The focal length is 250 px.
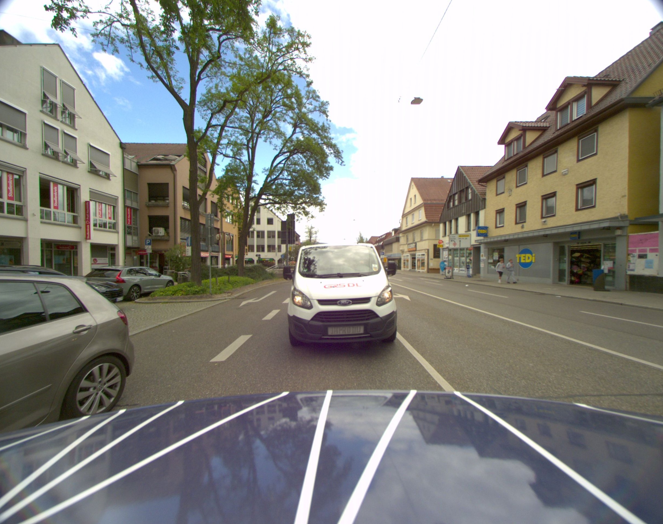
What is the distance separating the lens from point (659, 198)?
1041 centimetres

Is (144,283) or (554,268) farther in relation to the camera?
(554,268)

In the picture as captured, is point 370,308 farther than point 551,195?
No

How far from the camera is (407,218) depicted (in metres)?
44.6

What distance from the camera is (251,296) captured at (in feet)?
42.3

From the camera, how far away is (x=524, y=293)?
42.9ft

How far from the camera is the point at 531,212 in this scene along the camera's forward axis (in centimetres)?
1712

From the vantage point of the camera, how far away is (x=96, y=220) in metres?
19.0

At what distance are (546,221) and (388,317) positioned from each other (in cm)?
1781

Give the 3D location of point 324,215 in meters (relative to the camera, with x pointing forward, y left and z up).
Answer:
(20.03, 0.56, 3.73)

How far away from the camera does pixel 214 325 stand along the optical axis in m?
7.02

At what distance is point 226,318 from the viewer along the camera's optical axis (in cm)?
787

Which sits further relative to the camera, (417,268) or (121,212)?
(417,268)

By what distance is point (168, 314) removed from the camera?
342 inches

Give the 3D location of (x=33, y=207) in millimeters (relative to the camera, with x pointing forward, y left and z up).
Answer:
(14831, 17868, 3263)

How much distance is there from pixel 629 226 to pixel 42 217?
32.4 m

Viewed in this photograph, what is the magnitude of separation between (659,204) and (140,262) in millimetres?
37907

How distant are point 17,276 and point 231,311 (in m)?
6.11

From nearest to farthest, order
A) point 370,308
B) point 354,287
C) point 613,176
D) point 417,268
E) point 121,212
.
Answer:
1. point 370,308
2. point 354,287
3. point 613,176
4. point 121,212
5. point 417,268

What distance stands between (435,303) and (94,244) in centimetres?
2492

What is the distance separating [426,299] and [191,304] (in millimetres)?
9933

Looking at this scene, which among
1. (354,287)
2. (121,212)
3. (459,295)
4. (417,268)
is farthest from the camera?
(417,268)

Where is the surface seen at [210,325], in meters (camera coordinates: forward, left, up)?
(7.09, 3.49, -1.82)
